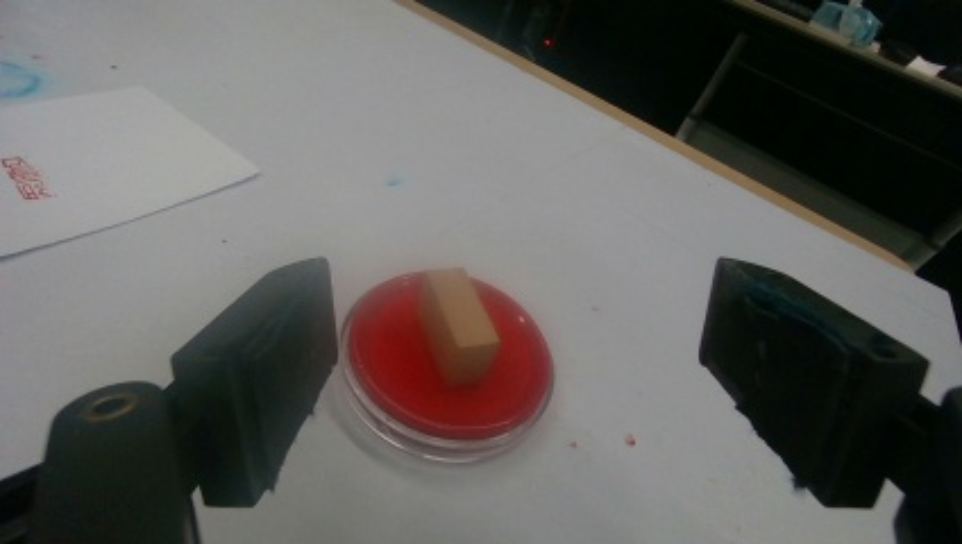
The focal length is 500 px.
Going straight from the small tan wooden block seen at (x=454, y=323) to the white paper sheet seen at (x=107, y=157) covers 19 centimetres.
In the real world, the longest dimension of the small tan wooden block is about 4 centimetres.
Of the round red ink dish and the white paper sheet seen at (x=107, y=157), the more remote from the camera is the white paper sheet.
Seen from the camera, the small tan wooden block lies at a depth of 16 centimetres.
